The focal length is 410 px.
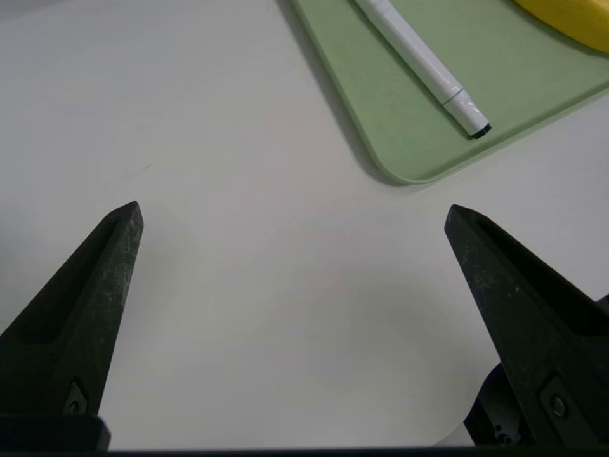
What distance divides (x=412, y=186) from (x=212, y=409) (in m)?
0.207

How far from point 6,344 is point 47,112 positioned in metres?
0.237

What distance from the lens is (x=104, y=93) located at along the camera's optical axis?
26.1 cm

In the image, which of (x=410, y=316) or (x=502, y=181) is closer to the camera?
(x=410, y=316)

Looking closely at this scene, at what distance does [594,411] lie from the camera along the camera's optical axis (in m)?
0.074

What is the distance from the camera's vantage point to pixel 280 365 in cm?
27.0

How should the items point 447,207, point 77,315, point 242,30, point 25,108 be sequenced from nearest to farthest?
1. point 77,315
2. point 25,108
3. point 242,30
4. point 447,207

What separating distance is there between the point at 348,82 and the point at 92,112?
18.0 centimetres

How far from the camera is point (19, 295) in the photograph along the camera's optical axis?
0.235m

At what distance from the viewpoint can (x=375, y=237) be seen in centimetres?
29.7

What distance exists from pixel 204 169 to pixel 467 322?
216 mm

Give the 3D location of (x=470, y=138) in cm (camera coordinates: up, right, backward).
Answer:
(6.8, 12.4, -32.2)

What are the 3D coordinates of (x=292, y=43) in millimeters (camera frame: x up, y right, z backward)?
(135, -9, -298)

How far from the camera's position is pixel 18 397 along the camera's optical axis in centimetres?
6.0

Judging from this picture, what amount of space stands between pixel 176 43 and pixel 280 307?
19.6 centimetres

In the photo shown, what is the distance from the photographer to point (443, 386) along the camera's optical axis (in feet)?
0.974

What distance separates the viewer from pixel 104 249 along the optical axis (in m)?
0.094

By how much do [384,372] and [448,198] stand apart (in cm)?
13.4

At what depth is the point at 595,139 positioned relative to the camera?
35.2 centimetres

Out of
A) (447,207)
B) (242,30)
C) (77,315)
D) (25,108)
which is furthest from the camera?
(447,207)

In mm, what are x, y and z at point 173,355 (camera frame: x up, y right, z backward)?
(-81, -84, -254)

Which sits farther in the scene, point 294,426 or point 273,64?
point 273,64

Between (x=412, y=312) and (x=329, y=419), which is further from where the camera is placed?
(x=412, y=312)
